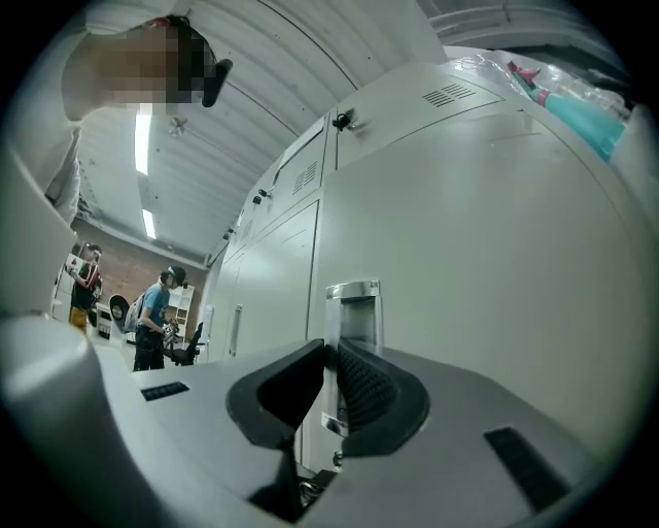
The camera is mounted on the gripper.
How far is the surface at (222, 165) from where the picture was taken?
149 centimeters
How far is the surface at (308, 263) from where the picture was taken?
18 centimeters
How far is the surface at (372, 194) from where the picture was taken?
14 centimeters
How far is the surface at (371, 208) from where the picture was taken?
14 centimeters
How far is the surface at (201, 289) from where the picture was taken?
356 centimeters
